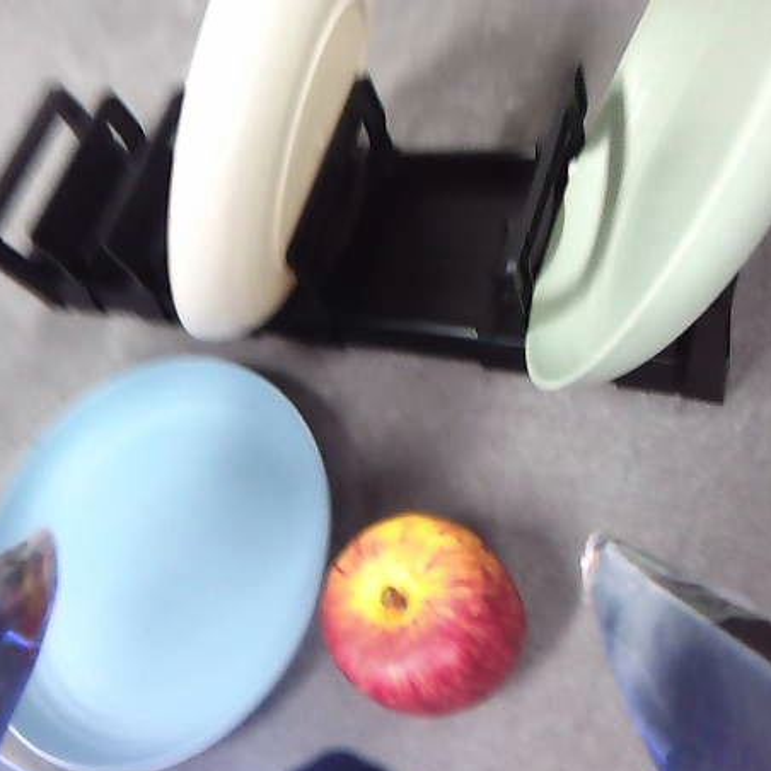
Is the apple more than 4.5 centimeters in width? Yes.
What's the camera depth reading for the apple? 26.9 centimeters.
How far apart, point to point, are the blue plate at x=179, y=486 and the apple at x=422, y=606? 18.0 centimeters.
